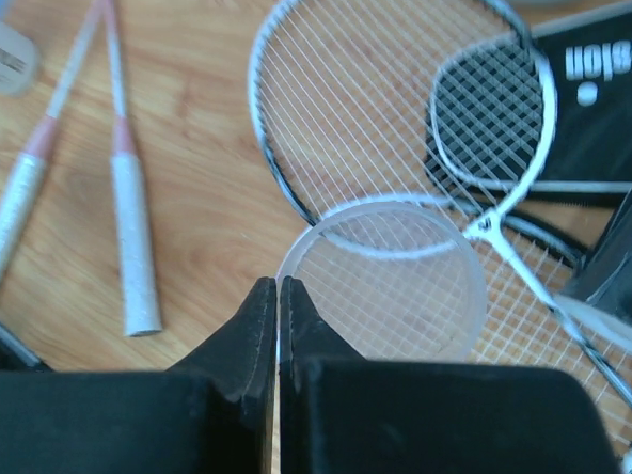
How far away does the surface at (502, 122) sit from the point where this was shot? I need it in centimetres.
About 30.5 cm from the camera.
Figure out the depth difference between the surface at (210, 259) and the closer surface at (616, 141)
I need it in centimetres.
Roughly 9.1 cm farther from the camera.
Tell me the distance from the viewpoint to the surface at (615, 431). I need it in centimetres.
27.7 cm from the camera.
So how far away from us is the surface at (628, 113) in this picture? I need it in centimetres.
I'd say 29.1 cm.
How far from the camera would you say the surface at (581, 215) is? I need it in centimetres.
Estimated at 30.4 cm.
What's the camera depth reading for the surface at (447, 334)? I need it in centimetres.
31.4 cm or so.
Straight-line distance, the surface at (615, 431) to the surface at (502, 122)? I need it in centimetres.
It's about 19.5 cm.
